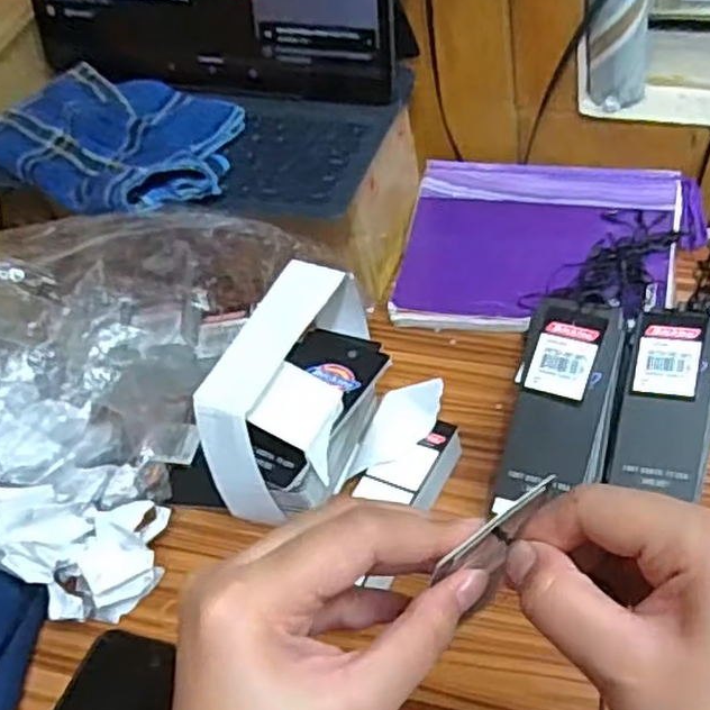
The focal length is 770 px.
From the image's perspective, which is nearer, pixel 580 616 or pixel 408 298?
pixel 580 616

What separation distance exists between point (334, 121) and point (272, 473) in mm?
265

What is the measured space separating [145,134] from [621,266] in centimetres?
32.7

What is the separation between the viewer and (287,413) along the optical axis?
0.44 m

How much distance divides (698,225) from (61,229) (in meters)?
0.43

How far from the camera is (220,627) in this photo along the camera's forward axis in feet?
0.63

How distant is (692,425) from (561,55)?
0.985 ft

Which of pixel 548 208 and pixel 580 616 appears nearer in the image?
pixel 580 616

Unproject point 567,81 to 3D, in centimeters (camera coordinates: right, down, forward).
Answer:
(15.8, -19.3, 58.6)

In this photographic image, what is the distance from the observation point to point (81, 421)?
0.53 metres

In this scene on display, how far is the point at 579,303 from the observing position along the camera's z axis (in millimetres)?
446

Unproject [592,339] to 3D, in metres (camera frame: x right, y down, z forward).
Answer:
(0.134, -0.009, 0.426)

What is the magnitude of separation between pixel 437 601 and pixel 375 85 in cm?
43.2

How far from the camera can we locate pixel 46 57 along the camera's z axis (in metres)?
0.68

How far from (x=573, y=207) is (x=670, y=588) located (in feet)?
1.54

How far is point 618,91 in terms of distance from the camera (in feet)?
1.91

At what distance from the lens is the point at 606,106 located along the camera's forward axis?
59.2cm

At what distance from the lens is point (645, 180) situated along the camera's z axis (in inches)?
23.52

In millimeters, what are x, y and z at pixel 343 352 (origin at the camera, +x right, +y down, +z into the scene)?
(-4, 1, 503)

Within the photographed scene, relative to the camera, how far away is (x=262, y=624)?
0.19 meters
